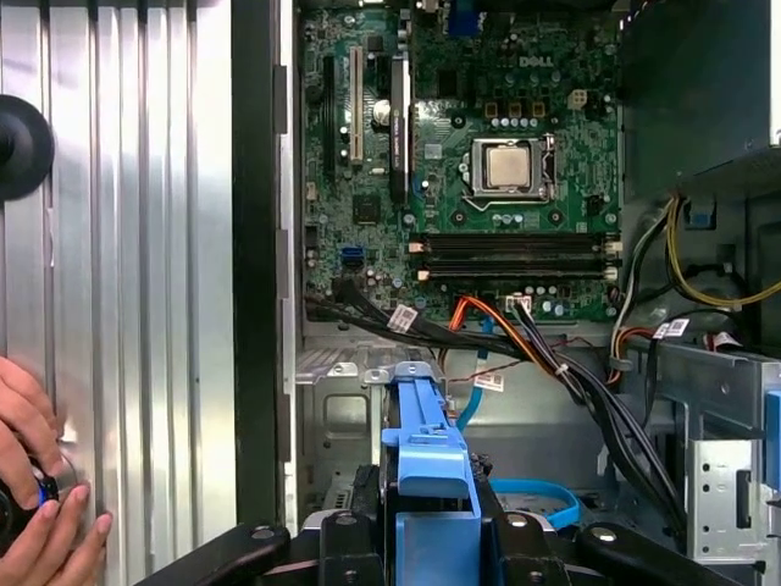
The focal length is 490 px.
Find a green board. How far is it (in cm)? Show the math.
Position in the image: (527, 64)
Opposite edges: (305, 165), (616, 165)
Apparent size = 616 − 305 = 311 px
Physical size ≈ 24.1 cm
Depth = focal length × physical size / apparent size = 490 × 24.1 / 311 = 38.0 cm
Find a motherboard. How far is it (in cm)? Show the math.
Position in the image: (461, 131)
Opposite edges: (303, 162), (618, 162)
Apparent size = 618 − 303 = 315 px
Physical size ≈ 24.4 cm
Depth = focal length × physical size / apparent size = 490 × 24.4 / 315 = 38.0 cm
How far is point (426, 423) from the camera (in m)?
0.16
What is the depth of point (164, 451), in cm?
39.5
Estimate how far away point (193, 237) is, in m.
0.39
